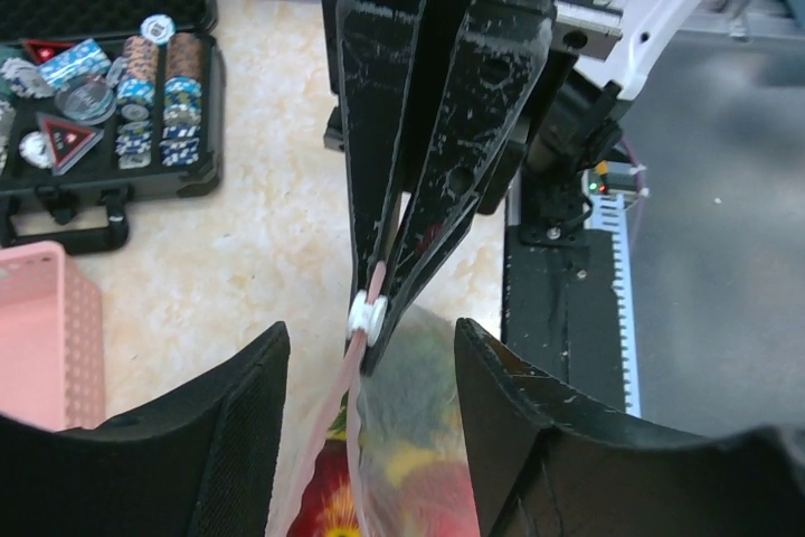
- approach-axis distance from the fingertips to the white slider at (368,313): 1.0 cm
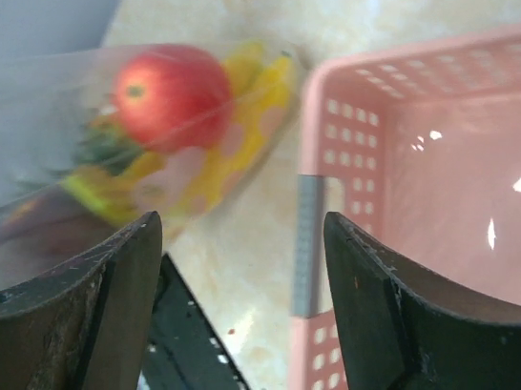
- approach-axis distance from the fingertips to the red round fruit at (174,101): 11.6 cm
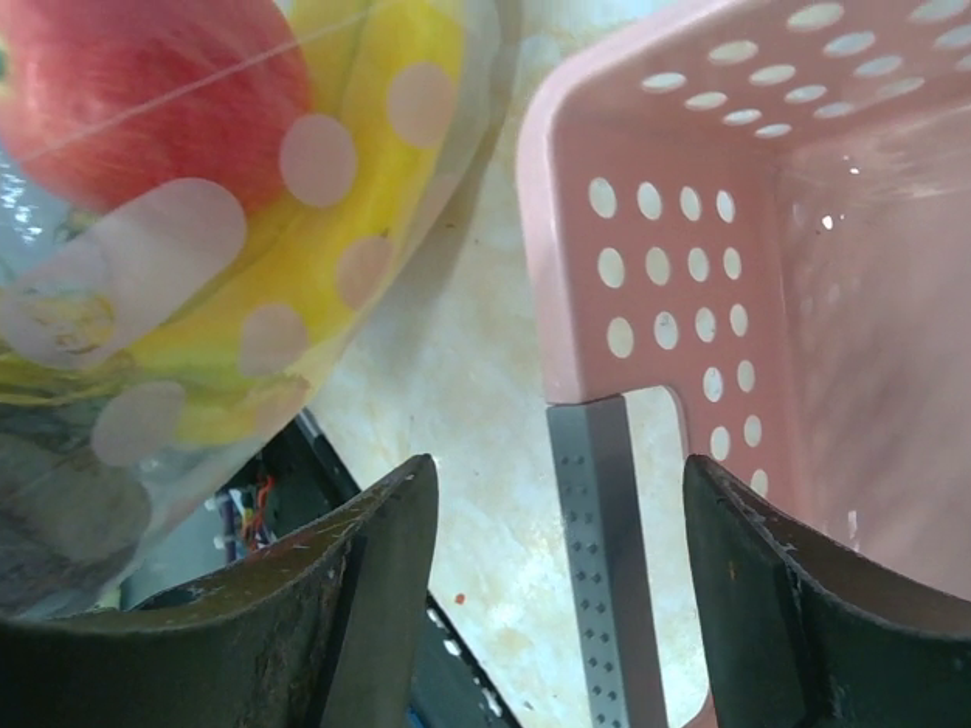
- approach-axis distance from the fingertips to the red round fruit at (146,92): 7.6 cm
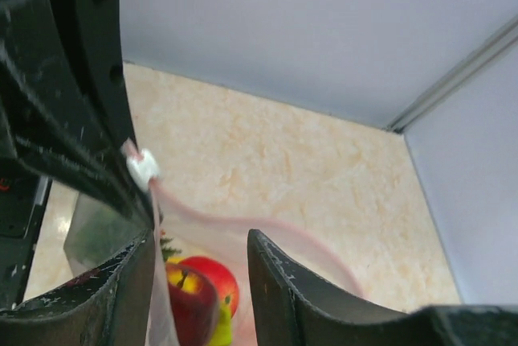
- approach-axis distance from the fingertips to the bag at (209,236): 19.9 cm
